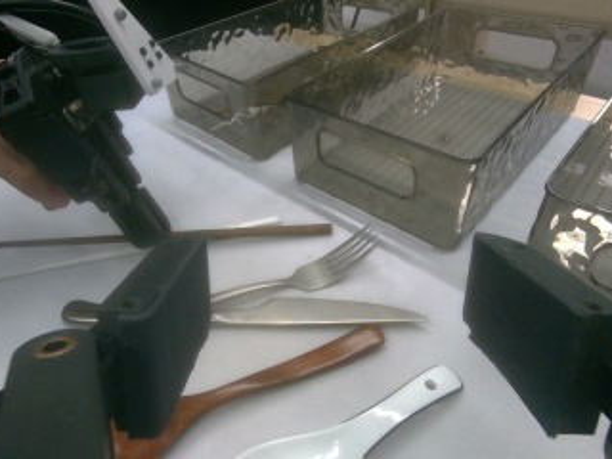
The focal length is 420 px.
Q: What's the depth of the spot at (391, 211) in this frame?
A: Approx. 0.303 m.
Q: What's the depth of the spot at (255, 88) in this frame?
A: Approx. 0.341 m.
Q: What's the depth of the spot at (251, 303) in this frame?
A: Approx. 0.268 m.
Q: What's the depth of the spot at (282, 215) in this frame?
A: Approx. 0.331 m.
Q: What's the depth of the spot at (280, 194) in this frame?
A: Approx. 0.351 m.
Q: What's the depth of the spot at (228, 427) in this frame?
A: Approx. 0.213 m.
